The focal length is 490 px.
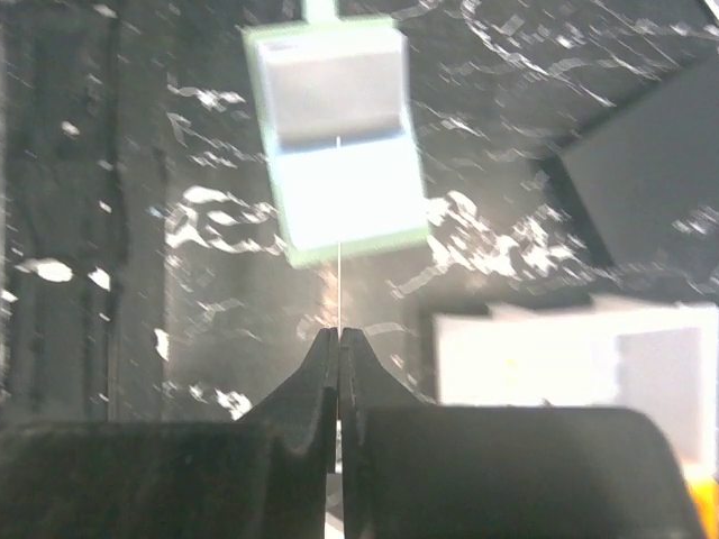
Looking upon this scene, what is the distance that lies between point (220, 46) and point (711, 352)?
38.4 cm

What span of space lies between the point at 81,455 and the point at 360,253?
0.317 meters

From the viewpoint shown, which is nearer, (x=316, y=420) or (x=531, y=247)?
(x=316, y=420)

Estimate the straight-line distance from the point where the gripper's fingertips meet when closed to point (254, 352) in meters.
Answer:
0.201

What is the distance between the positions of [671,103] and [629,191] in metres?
0.073

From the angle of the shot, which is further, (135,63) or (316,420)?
(135,63)

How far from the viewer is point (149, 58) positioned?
0.311 m

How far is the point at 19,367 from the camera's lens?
1.000 ft

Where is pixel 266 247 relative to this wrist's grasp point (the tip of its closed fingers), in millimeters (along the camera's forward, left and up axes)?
(185, 52, 34)

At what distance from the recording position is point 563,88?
375 millimetres

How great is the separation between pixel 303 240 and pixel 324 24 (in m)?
0.147

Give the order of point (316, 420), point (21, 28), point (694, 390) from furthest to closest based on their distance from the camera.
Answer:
point (694, 390) → point (21, 28) → point (316, 420)

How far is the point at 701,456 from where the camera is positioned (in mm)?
331

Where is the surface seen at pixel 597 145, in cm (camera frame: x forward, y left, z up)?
(35.6, -17.2, 9.0)

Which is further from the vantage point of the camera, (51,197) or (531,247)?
(531,247)

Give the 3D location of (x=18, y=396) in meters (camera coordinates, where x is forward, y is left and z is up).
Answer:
(0.305, 0.220, -0.082)

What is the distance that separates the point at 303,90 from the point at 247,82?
0.139ft

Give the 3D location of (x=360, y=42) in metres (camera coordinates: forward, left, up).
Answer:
(0.314, 0.000, 0.146)

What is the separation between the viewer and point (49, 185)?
30.2cm

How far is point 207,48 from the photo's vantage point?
31.6cm

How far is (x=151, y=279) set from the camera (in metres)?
0.320

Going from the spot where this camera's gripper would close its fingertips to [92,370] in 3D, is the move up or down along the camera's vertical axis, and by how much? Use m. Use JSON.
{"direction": "down", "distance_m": 0.047}

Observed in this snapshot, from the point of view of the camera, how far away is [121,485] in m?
0.030

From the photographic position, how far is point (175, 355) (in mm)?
326

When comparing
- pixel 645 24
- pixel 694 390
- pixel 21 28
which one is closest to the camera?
pixel 21 28

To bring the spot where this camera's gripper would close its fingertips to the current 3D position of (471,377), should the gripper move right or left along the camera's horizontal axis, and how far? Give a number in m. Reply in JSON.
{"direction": "right", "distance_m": 0.086}

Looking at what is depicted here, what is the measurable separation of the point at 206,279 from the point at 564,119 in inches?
11.50
